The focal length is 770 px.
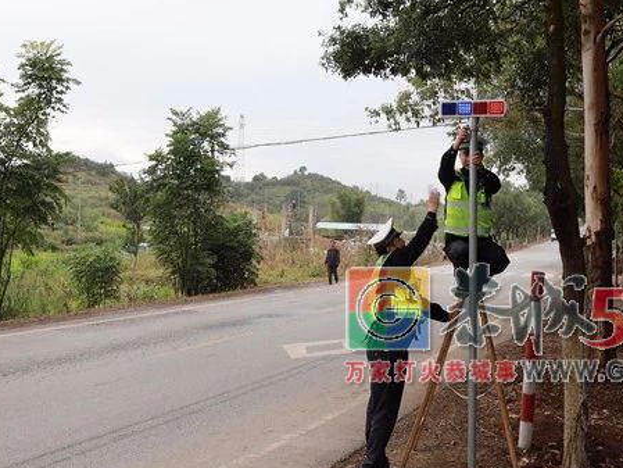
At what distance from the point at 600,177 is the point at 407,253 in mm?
3537

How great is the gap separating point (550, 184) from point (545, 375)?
3.09 metres

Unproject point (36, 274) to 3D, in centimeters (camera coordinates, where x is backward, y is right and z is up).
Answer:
(-2159, -766, -112)

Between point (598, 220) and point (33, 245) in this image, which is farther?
point (33, 245)

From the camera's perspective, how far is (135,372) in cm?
976

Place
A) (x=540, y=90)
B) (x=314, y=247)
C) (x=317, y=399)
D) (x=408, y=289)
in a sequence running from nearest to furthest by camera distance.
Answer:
(x=408, y=289) → (x=317, y=399) → (x=540, y=90) → (x=314, y=247)

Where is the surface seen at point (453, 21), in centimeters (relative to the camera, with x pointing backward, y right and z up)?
(-1119, 207, 310)

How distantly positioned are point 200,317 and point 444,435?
32.8ft

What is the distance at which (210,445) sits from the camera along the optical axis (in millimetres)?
6700

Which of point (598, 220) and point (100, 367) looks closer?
point (598, 220)

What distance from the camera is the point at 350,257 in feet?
124

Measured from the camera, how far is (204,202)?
73.2 feet

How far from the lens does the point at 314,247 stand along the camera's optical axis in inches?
1465

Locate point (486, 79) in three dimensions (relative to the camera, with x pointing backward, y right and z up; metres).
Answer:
(-13.66, 3.10, 2.73)

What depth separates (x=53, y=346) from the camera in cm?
1173

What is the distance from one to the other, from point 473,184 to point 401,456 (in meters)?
2.20

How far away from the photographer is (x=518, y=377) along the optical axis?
8.79m

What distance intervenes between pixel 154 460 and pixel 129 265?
24.2 meters

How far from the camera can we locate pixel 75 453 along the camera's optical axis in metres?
6.40

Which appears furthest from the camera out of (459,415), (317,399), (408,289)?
(317,399)

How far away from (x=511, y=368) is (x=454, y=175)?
3.66 m

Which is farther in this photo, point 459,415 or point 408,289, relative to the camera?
point 459,415

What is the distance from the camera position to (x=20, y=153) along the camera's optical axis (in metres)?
15.7
